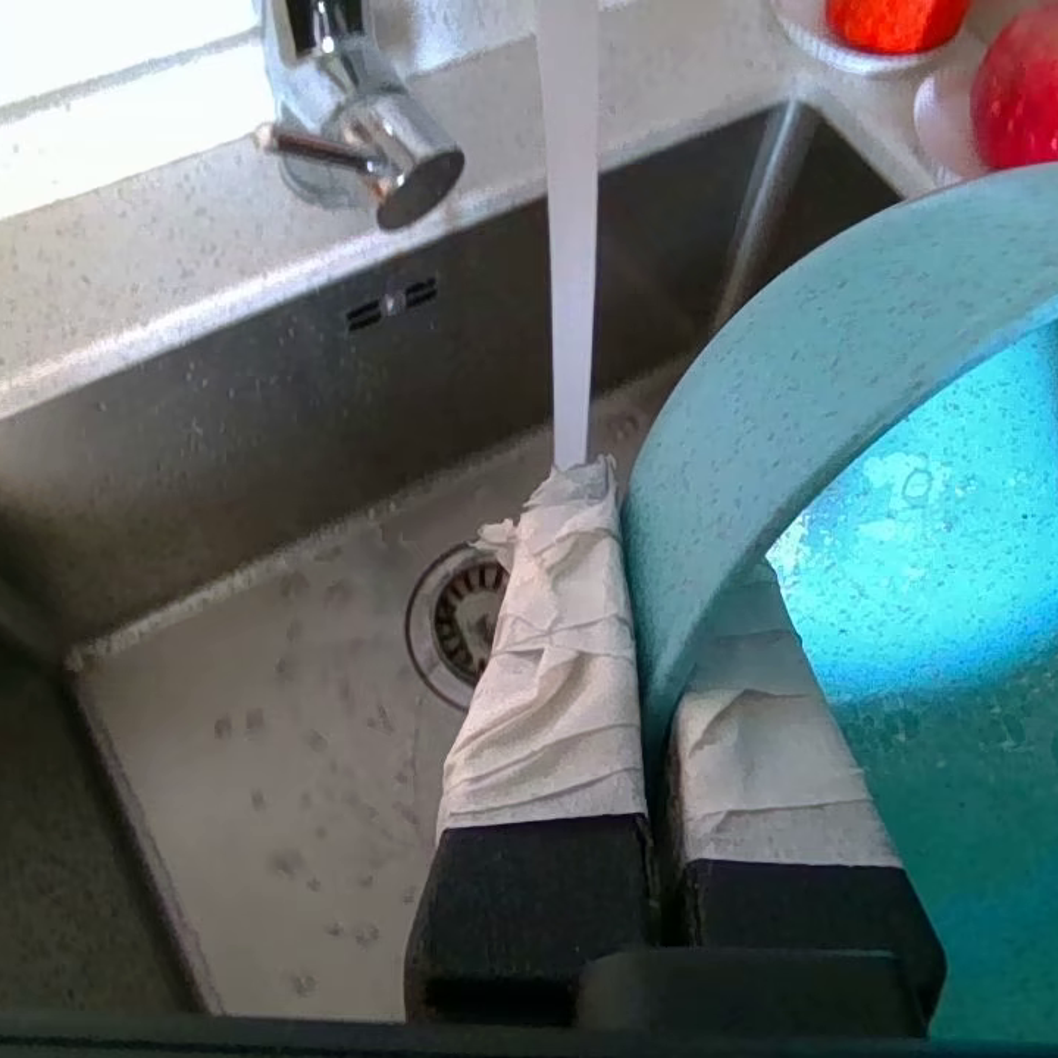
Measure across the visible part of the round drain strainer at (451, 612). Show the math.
Real size ≈ 10.0 cm
Opposite edges: (434, 694), (466, 543)
Apparent size = sqrt((466 - 434)^2 + (694 - 543)^2) = 154 px
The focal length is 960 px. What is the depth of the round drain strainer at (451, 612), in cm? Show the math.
Distance = focal length * real size / apparent size = 960 * 10.0 / 154 = 62.3 cm
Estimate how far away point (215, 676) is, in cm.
56.4
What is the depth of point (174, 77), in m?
0.425
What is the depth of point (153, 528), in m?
0.509
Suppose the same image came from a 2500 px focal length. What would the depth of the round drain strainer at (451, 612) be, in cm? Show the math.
Distance = focal length * real size / apparent size = 2500 * 10.0 / 154 = 162.3 cm
